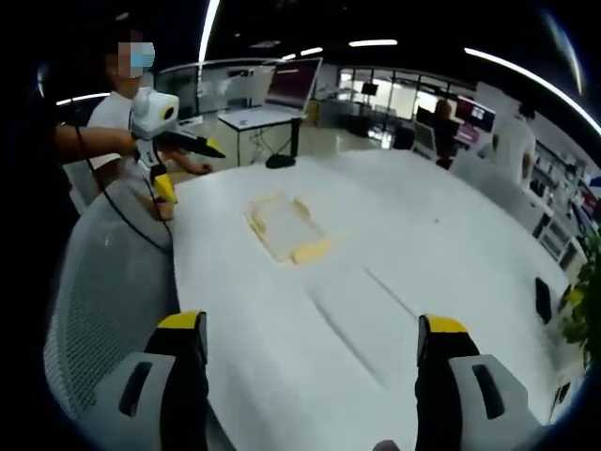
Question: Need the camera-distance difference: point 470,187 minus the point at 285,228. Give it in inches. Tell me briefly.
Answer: Point 470,187 sits 14 in further back.

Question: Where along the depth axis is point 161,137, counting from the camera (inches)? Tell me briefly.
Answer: It's about 10 in away.

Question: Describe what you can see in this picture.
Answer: A gripper with two grey and black fingers tipped in yellow reaches over a white table, where a clear rectangular object with yellowish edges is lying. On the left, a person with a blurred face is next to a white handheld device with yellow tips. Behind the table is an office with screens, ceiling lights and other people, and there are green leaves at the right edge.

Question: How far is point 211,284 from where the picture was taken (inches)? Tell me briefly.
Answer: Close to 11 in.

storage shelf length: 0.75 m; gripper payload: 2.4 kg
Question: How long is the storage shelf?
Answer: The storage shelf is 0.75 m long.

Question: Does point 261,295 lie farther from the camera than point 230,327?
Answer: Yes.

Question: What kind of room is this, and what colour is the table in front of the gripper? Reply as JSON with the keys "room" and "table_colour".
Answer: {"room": "office", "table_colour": "white"}

